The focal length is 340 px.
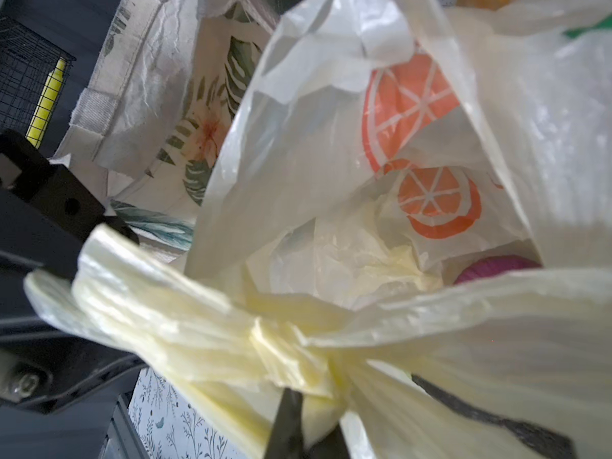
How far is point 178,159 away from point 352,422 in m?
0.148

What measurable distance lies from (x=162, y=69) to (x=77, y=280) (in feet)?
1.121

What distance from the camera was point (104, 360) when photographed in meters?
0.108

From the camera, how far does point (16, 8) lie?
1.659 ft

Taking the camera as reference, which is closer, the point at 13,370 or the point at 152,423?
the point at 13,370

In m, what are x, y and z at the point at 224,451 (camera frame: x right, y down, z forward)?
(-0.099, 0.251, 0.440)

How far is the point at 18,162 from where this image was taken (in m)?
0.131

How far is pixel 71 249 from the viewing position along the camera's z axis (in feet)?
0.306

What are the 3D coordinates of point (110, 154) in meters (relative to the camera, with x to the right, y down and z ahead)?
(-0.193, -0.071, 0.338)

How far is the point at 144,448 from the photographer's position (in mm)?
580

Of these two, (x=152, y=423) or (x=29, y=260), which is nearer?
(x=29, y=260)

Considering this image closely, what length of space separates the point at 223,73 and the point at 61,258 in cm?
14.2

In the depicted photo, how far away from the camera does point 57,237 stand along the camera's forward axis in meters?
0.095

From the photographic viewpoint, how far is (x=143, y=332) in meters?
0.085

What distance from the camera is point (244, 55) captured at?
0.202m

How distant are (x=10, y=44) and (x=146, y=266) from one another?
63.8 cm

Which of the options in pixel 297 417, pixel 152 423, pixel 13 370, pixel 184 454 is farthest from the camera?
pixel 152 423
